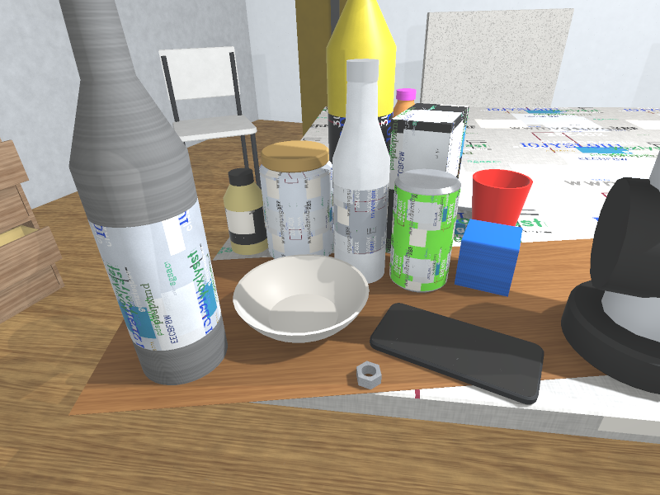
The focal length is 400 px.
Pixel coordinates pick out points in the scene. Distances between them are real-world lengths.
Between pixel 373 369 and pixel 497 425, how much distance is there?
0.357 ft

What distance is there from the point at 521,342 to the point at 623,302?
0.09 meters

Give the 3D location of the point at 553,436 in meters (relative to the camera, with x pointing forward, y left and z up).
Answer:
(1.074, -0.599, -0.508)

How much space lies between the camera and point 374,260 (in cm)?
44.7

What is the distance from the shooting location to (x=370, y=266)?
1.472ft

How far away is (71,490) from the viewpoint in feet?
3.22

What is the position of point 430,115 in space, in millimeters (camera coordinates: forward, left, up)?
(446, -112, 148)

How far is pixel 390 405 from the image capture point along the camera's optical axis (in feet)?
1.09

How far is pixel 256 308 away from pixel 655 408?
13.56 inches

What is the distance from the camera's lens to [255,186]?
499 mm

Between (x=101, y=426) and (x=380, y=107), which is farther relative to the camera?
(x=101, y=426)

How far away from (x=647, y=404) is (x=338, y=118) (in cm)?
42.5

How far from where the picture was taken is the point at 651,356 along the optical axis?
12.10 inches

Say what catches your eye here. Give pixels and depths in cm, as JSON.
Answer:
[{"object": "bowl", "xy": [301, 297], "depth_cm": 43.4}, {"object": "nut", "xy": [369, 379], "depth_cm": 32.6}, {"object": "bottle", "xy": [245, 213], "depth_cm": 49.3}, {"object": "cube", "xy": [488, 256], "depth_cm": 42.1}]

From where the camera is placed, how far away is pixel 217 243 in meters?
2.04

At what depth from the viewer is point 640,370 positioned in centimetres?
31.3

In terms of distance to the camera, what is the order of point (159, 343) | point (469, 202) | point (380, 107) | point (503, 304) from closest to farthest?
point (159, 343)
point (503, 304)
point (380, 107)
point (469, 202)

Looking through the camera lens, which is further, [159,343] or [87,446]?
[87,446]
